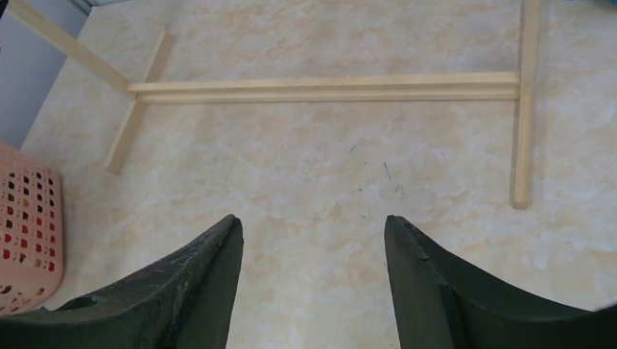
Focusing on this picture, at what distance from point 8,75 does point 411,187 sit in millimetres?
826

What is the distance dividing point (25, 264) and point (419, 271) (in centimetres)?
63.4

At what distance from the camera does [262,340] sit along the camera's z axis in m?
0.47

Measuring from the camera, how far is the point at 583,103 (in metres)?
0.43

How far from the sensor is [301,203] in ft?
1.70

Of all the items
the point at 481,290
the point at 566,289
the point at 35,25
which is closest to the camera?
the point at 481,290

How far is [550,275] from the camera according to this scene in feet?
1.25

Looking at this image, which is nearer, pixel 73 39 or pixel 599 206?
pixel 599 206

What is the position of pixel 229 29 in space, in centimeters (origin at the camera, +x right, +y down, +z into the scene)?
(-13.5, -25.1, 71.4)

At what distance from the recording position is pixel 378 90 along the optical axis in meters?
0.52

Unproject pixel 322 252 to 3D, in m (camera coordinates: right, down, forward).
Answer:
(0.017, 0.090, 0.483)

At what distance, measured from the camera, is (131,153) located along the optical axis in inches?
26.90

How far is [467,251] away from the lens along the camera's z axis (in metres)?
0.42

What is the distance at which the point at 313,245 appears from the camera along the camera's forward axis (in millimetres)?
491

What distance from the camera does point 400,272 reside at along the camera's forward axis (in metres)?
0.12

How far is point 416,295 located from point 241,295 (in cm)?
43.2

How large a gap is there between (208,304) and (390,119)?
1.450ft

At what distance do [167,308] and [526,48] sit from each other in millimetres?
401

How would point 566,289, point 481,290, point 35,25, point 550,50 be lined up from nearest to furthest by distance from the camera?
point 481,290 < point 566,289 < point 550,50 < point 35,25

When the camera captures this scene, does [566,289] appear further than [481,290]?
Yes

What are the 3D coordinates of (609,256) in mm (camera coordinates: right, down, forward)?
(276, 75, 367)

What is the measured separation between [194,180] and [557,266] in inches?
18.25

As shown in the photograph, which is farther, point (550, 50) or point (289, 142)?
point (289, 142)
